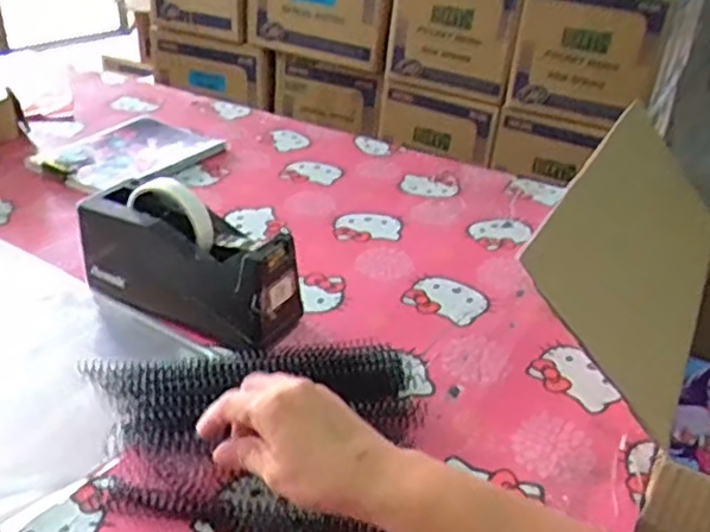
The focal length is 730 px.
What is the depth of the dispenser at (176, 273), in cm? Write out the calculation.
Endpoints: (76, 210), (303, 308)
Physical size: about 22.3 cm
Size in pixels = sqrt((303 - 76)^2 + (308 - 210)^2) = 247 px
Distance = focal length * physical size / size in pixels = 730 * 22.3 / 247 = 65.9 cm
